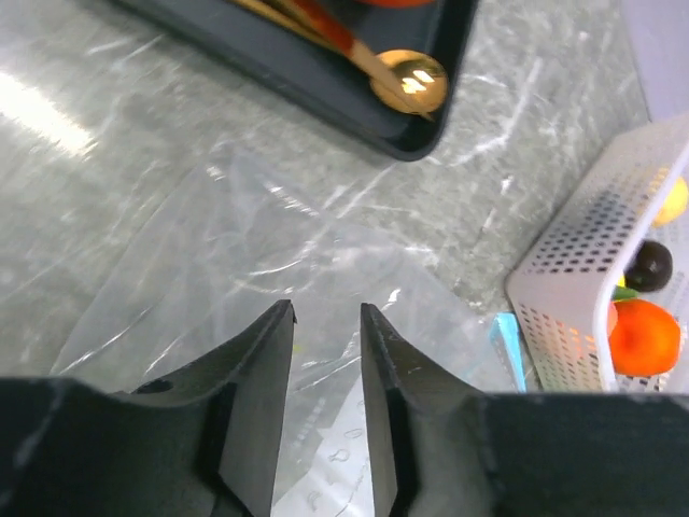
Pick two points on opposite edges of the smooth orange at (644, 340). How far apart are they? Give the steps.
True span ≈ 7.0 cm
Edge pixels: (644, 301), (644, 376)
Span in the image = 376 − 301 = 75 px
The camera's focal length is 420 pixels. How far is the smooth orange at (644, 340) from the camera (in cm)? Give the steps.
Depth = focal length × true span ÷ span in the image = 420 × 7.0 ÷ 75 = 39.2 cm
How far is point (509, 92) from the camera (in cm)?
37.0
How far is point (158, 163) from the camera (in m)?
0.205
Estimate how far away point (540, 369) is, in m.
0.457
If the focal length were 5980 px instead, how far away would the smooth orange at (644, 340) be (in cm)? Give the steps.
Depth = focal length × true span ÷ span in the image = 5980 × 7.0 ÷ 75 = 558.1 cm
